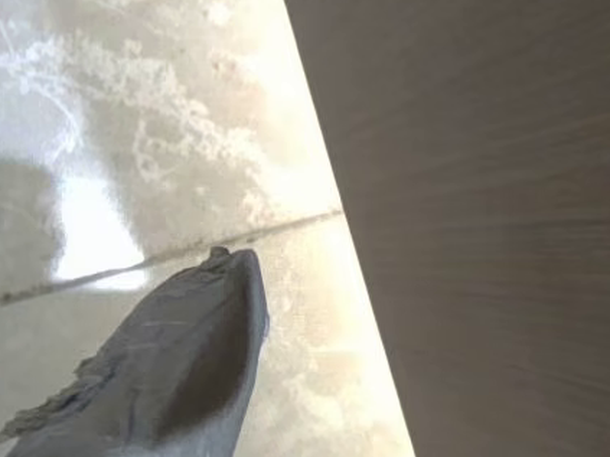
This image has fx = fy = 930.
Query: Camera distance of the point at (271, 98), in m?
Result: 0.558 m
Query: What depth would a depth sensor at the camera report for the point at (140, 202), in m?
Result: 0.541 m
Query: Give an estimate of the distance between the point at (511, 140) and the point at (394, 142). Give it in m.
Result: 0.059 m
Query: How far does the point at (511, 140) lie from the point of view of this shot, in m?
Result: 0.191 m
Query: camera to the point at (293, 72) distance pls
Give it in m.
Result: 0.561 m
